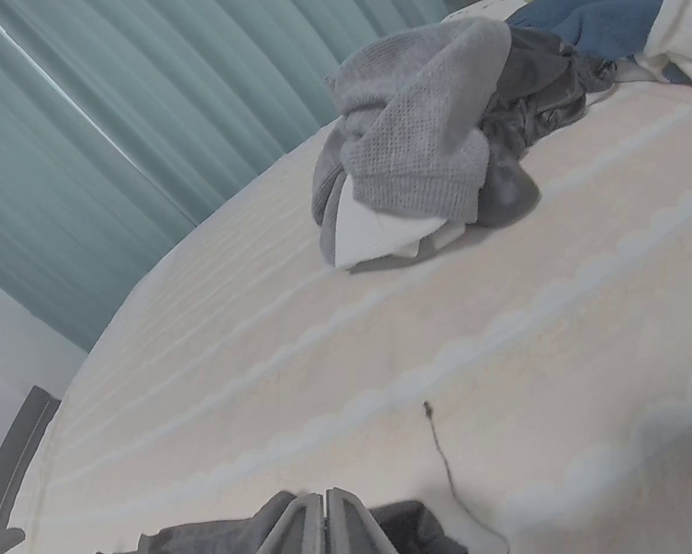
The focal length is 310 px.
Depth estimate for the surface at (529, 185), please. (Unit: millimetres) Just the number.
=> 187
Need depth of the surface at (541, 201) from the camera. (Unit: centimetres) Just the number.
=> 19.3
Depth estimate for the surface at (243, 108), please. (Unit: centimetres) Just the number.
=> 124.6
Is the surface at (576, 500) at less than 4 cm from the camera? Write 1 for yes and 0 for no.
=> 0
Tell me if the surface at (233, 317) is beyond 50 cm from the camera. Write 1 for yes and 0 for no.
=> 0
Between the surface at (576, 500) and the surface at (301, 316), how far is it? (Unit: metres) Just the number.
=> 0.216
